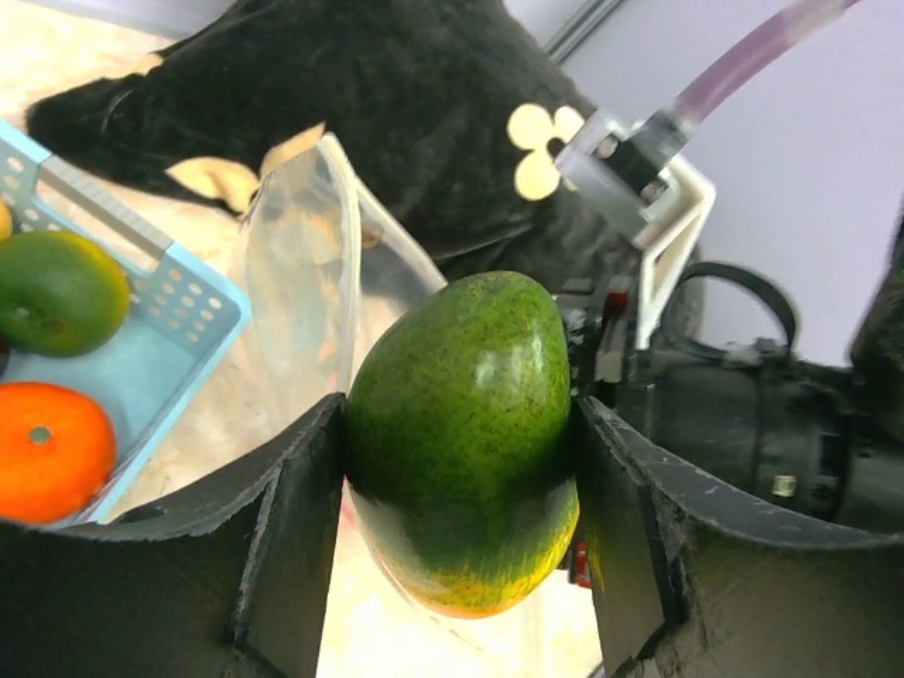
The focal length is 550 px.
1. For a 4 inches opening, is the green fruit at (459, 462) narrow enough? Yes or no?
Yes
2. What's the as-the-crow-flies distance from the orange toy fruit at (58, 437) to the green fruit at (459, 462)? Roughly is fine.
11 inches
3. What is the length of the green fruit at (459, 462) at its widest or tallest, whichever is longer? Roughly is fine.
3 inches
